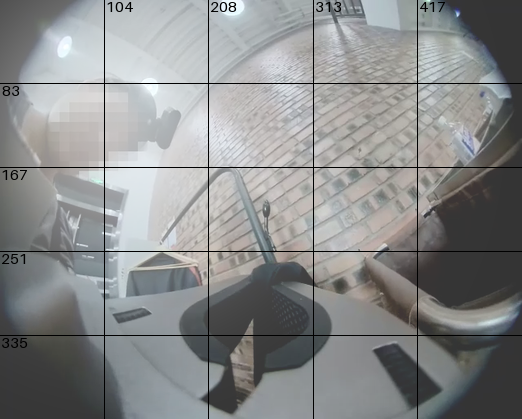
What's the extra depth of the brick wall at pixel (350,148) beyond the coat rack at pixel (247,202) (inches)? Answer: 3.3 inches
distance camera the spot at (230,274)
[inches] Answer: 22.8 inches
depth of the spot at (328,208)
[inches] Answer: 16.5 inches
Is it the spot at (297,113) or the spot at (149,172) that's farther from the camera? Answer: the spot at (149,172)
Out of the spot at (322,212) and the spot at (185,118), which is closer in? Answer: the spot at (322,212)
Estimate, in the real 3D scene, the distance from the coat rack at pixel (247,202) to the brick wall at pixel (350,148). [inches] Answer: 18.7 inches
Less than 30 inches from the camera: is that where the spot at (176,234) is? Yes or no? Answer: no
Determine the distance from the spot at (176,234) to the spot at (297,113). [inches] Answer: 52.3 inches
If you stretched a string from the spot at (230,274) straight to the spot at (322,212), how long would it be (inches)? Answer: 20.5 inches
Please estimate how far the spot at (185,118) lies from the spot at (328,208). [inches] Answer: 155.1 inches
